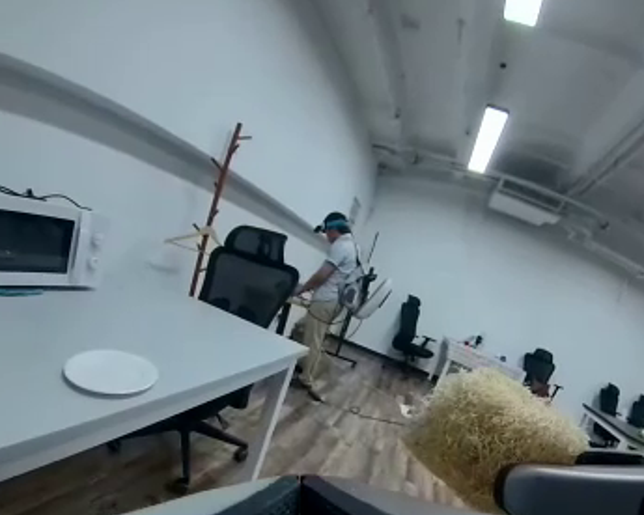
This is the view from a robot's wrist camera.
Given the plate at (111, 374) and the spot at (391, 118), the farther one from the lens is the spot at (391, 118).
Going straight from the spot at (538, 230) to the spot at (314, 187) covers 3.49 m.
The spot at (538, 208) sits 3.41 m from the camera.
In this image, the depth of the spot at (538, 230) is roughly 3.88 m.
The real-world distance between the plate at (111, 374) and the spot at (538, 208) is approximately 4.51 m.
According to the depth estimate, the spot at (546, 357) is 3.35 m from the camera.
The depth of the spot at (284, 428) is 1.50 m.
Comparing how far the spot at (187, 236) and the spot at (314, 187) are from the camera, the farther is the spot at (314, 187).
